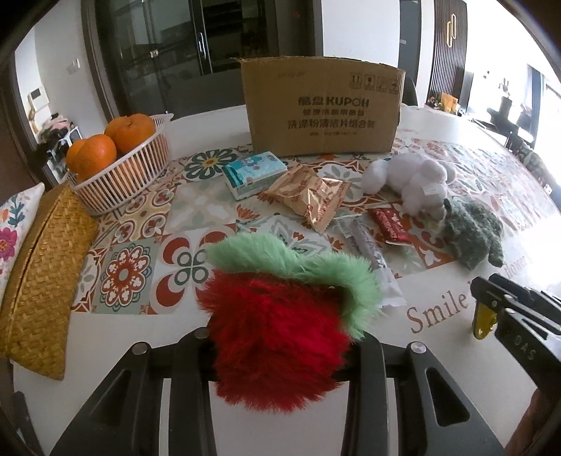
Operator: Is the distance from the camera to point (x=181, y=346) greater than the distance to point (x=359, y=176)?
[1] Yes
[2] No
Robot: [2] No
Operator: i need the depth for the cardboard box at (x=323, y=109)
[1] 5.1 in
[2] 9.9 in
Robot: [2] 9.9 in
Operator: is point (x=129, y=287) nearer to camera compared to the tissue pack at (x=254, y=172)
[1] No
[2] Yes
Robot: [2] Yes
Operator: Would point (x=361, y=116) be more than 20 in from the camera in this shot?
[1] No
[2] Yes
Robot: [1] No
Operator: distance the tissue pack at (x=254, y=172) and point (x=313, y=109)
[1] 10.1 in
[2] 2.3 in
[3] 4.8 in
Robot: [3] 4.8 in
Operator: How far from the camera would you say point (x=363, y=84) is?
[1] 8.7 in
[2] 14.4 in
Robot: [1] 8.7 in
